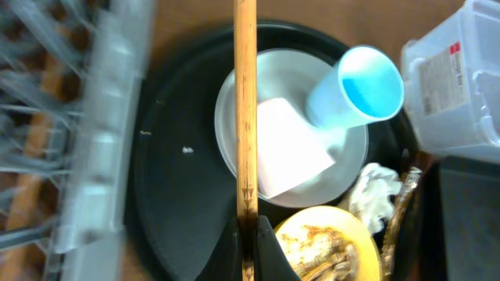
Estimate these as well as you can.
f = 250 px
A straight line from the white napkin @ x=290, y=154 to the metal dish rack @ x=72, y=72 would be 23.0 cm long.
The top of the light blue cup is 9.2 cm above the table.
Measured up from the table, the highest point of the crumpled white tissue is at 4.7 cm.
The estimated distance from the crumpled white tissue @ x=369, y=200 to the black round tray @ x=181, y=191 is 19.7 cm.
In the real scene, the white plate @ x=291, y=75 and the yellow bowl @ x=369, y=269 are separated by 23.6 cm, point to point.
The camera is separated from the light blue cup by 27.9 cm.
